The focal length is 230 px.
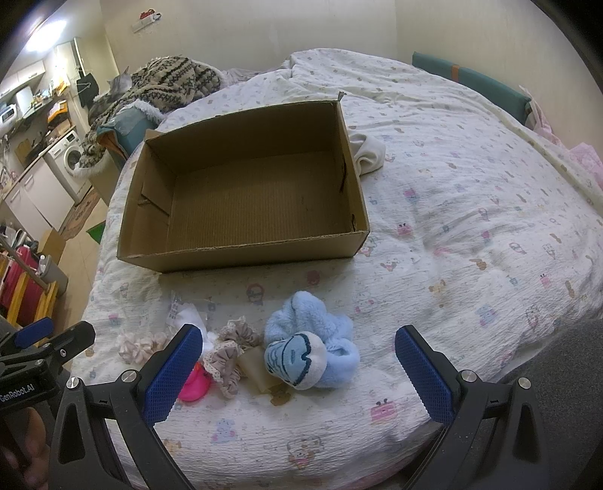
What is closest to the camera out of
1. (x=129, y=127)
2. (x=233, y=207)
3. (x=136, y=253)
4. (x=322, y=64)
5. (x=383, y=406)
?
(x=383, y=406)

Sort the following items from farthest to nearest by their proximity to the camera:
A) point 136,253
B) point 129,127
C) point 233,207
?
point 129,127 → point 233,207 → point 136,253

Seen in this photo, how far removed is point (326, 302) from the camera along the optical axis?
240 mm

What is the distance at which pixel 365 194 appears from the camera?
34.5cm

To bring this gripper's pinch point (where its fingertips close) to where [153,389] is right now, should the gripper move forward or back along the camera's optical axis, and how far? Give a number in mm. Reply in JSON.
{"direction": "back", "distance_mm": 70}

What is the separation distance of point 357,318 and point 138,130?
0.757m

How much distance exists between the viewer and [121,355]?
0.187m

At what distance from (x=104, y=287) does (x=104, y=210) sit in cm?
112.4

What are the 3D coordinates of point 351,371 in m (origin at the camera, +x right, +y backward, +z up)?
(0.041, -0.166, -0.087)

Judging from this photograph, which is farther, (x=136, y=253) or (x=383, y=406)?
(x=136, y=253)

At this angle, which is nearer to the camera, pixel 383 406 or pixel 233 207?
pixel 383 406

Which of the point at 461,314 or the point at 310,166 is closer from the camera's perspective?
the point at 461,314

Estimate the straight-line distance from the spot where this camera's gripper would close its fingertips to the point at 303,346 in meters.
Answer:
0.035

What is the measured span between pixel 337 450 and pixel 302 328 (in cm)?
10.9

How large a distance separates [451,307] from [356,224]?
140 millimetres

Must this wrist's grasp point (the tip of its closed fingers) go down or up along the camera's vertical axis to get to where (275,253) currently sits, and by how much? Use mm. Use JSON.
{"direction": "up", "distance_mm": 45}

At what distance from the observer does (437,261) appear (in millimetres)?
252

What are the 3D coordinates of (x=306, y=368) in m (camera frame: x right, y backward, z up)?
(0.004, -0.145, -0.072)

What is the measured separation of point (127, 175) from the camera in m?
0.418

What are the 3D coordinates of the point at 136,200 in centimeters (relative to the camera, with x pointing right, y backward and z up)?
(-21.9, -24.7, 8.2)

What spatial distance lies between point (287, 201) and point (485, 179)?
398 millimetres

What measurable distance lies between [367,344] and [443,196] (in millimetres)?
268

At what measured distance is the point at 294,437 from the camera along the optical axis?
0.480 feet

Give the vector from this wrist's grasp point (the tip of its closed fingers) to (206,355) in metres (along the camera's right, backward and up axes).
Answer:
(-0.079, -0.042, -0.042)

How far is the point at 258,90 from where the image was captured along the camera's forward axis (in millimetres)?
790

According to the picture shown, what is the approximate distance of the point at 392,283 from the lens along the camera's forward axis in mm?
239

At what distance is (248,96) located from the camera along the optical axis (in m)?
0.757
